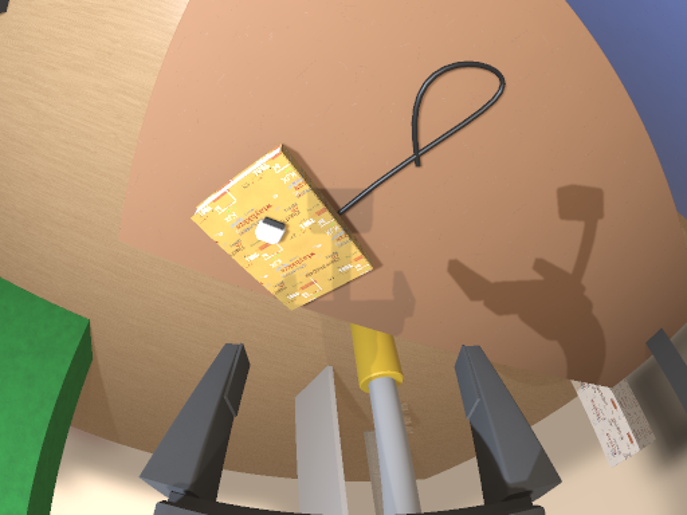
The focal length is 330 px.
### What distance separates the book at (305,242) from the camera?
Close to 37.8 cm.

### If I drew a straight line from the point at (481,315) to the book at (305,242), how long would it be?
Close to 35.5 cm.

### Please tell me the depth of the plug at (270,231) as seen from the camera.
The plug at (270,231) sits about 35.3 cm away.

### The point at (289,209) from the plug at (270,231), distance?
Estimated: 3.1 cm.

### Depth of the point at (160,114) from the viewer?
Depth: 28.4 cm.

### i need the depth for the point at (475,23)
Roughly 25.5 cm from the viewpoint.

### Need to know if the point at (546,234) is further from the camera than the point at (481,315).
no

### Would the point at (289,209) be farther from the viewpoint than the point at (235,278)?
no

